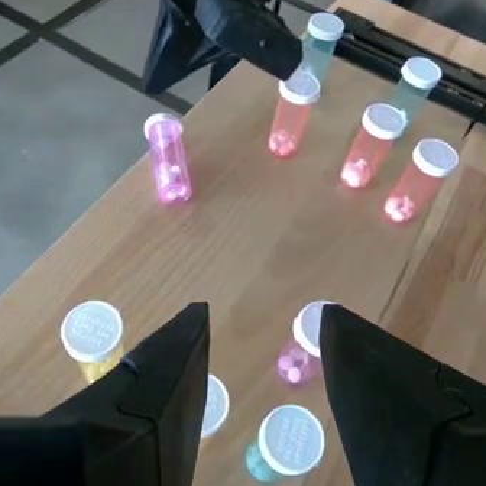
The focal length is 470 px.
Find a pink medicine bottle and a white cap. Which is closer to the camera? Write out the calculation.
Pink medicine bottle: pixel (300, 90), depth ≈ 30.6 cm
White cap: pixel (290, 430), depth ≈ 13.5 cm
Depths: 13.5 < 30.6
Closer: white cap
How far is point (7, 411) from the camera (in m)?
0.238
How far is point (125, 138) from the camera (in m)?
1.653
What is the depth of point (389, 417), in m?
0.072
